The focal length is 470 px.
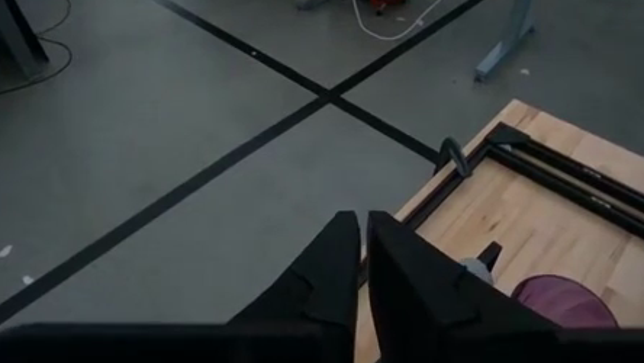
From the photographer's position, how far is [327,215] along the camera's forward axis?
6.156ft

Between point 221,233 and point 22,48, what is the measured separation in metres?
1.586

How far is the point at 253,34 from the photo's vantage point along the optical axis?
2.851m

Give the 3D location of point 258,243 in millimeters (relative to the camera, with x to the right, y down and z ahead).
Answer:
(-237, 229, 1785)

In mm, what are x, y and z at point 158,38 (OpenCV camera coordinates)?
(-990, -869, 2809)

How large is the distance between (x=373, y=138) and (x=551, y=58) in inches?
50.57

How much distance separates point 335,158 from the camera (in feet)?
6.870

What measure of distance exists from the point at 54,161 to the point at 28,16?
1.494 meters

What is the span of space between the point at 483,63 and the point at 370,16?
0.856 m

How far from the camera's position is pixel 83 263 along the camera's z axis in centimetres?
172.9

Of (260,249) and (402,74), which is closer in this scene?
(260,249)

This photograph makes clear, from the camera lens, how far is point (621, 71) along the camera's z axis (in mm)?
2550

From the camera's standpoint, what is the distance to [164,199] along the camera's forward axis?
193.5 cm

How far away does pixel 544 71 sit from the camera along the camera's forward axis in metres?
2.555

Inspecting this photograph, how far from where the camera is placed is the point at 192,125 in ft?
7.404

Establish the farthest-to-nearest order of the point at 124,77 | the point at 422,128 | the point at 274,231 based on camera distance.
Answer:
the point at 124,77
the point at 422,128
the point at 274,231

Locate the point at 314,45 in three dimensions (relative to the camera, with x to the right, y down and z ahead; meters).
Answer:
(-0.047, -0.809, 2.758)

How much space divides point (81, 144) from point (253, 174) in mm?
832

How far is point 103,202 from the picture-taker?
6.302 feet

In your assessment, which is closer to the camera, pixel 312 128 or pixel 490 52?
pixel 312 128

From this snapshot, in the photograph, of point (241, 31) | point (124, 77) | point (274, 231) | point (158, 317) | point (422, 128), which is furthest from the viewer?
point (241, 31)

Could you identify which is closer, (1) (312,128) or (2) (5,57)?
(1) (312,128)

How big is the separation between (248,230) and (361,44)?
1472 millimetres
